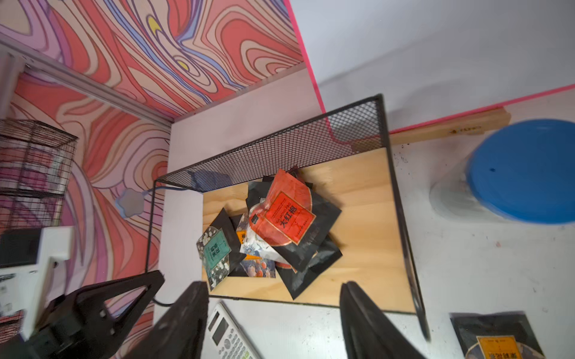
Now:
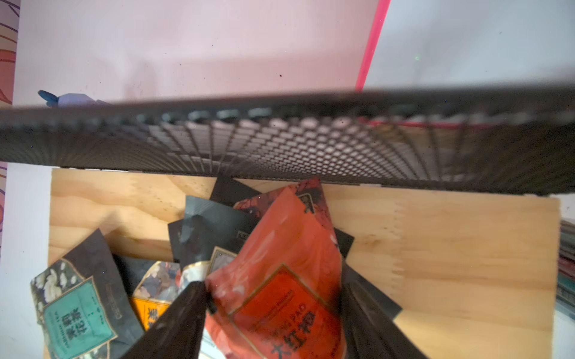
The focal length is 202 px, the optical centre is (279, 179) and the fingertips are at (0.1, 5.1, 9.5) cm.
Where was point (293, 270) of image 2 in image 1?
[284, 192]
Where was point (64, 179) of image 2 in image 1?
[208, 196]
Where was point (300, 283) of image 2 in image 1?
[287, 196]
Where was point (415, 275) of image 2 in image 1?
[340, 192]
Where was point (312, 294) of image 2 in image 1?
[292, 199]
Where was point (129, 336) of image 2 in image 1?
[235, 248]
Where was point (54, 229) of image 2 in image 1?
[204, 217]
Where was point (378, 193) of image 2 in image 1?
[321, 165]
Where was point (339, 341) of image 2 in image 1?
[308, 218]
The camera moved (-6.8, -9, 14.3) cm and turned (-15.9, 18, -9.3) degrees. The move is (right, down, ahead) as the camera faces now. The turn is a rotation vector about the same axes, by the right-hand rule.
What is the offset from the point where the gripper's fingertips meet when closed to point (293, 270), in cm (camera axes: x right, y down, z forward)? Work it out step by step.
Match in image 1: (284, 192)
Lens distortion: small
Without the rotation = (284, 192) rotated by (15.9, -18, 9.3) degrees = (221, 130)
Parallax in y = 130 − 270 = -140 px
Pixels from centre = 130 − 179 = -49 px
Depth = (focal length × move down − pixels from centre × move ahead) ÷ parallax = (202 × (-9) − (-49) × 14.3) ÷ (-140) = (-1818 − (-700.7)) ÷ (-140) = -1117.3 ÷ (-140) = 8.0 cm
Right of the camera ≈ 0.6 cm
Down from the camera ≈ 3.4 cm
From the fingertips = (right, down, depth) − fingertips = (0.6, 3.4, 8.0) − (0.1, 5.1, 9.5) = (0.5, -1.7, -1.5) cm
Between the fingers? no
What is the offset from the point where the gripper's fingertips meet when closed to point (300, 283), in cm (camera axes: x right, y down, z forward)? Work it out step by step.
Match in image 1: (287, 196)
Lens distortion: small
Without the rotation = (287, 196) rotated by (15.9, -18, 9.3) degrees = (223, 134)
Parallax in y = 134 − 283 = -149 px
Pixels from centre = 134 − 179 = -45 px
Depth = (focal length × move down − pixels from centre × move ahead) ÷ parallax = (202 × (-9) − (-45) × 14.3) ÷ (-149) = (-1818 − (-643.5)) ÷ (-149) = -1174.5 ÷ (-149) = 7.9 cm
Right of the camera ≈ 0.8 cm
Down from the camera ≈ 3.8 cm
From the fingertips = (right, down, depth) − fingertips = (0.8, 3.8, 7.9) − (0.1, 5.1, 9.5) = (0.7, -1.3, -1.6) cm
Between the fingers? no
